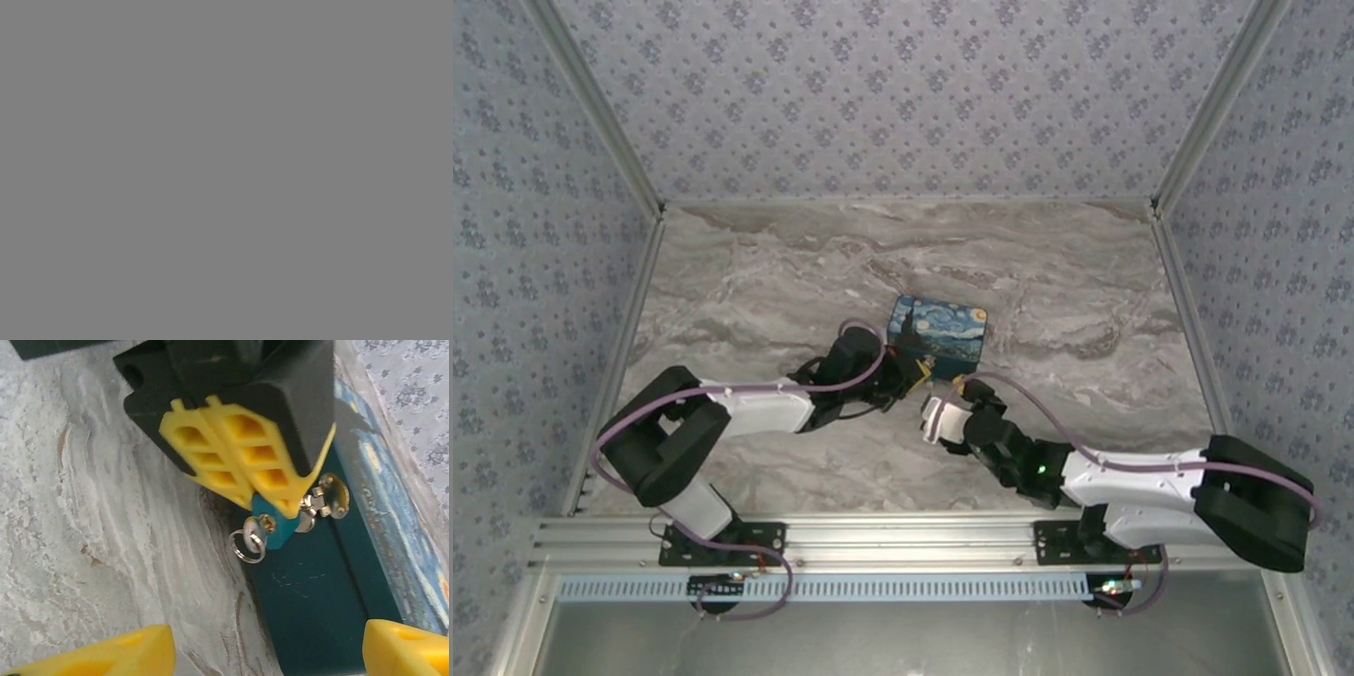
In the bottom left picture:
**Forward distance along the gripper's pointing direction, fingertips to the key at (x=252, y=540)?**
Roughly 42 millimeters ahead of the tips.

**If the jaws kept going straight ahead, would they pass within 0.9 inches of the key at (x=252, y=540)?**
yep

